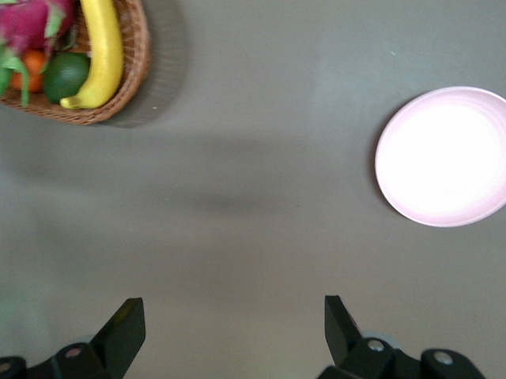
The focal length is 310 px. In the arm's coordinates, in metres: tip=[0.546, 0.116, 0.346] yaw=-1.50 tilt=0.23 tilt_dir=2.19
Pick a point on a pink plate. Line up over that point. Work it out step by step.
Pink plate: at (441, 150)
Going straight down, the gripper lands at: (288, 177)
Offset right in the image ≈ 0.220 m
Offset up in the image ≈ 0.048 m
Image right, in the arm's axes = (cos(yaw), sin(yaw)) = (cos(-1.50), sin(-1.50)) = (0.071, -0.997)
Image up, in the arm's axes = (-sin(yaw), cos(yaw)) = (0.997, 0.071)
Move = offset right * image right + offset up * image up = 0.220 * (0.071, -0.997) + 0.048 * (0.997, 0.071) = (0.063, -0.216) m
Target = tip + move = (0.546, 0.116) + (0.063, -0.216) = (0.609, -0.100) m
Length of the move = sqrt(0.063^2 + (-0.216)^2) = 0.225 m
Already lined up (within 0.02 m)? 0.225 >= 0.02, so no
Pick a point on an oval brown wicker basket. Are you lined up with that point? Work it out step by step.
Oval brown wicker basket: at (136, 41)
Going straight down, the gripper lands at: (288, 177)
Offset right in the image ≈ -0.205 m
Offset up in the image ≈ 0.200 m
Image right, in the arm's axes = (cos(yaw), sin(yaw)) = (cos(-1.50), sin(-1.50)) = (0.071, -0.997)
Image up, in the arm's axes = (-sin(yaw), cos(yaw)) = (0.997, 0.071)
Move = offset right * image right + offset up * image up = -0.205 * (0.071, -0.997) + 0.200 * (0.997, 0.071) = (0.185, 0.219) m
Target = tip + move = (0.546, 0.116) + (0.185, 0.219) = (0.731, 0.335) m
Length of the move = sqrt(0.185^2 + 0.219^2) = 0.287 m
Lined up (within 0.02 m)? 0.287 >= 0.02, so no
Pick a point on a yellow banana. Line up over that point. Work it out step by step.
Yellow banana: at (100, 84)
Going straight down, the gripper lands at: (288, 177)
Offset right in the image ≈ -0.269 m
Offset up in the image ≈ 0.145 m
Image right, in the arm's axes = (cos(yaw), sin(yaw)) = (cos(-1.50), sin(-1.50)) = (0.071, -0.997)
Image up, in the arm's axes = (-sin(yaw), cos(yaw)) = (0.997, 0.071)
Move = offset right * image right + offset up * image up = -0.269 * (0.071, -0.997) + 0.145 * (0.997, 0.071) = (0.125, 0.278) m
Target = tip + move = (0.546, 0.116) + (0.125, 0.278) = (0.671, 0.394) m
Length of the move = sqrt(0.125^2 + 0.278^2) = 0.305 m
Already lined up (within 0.02 m)? 0.305 >= 0.02, so no
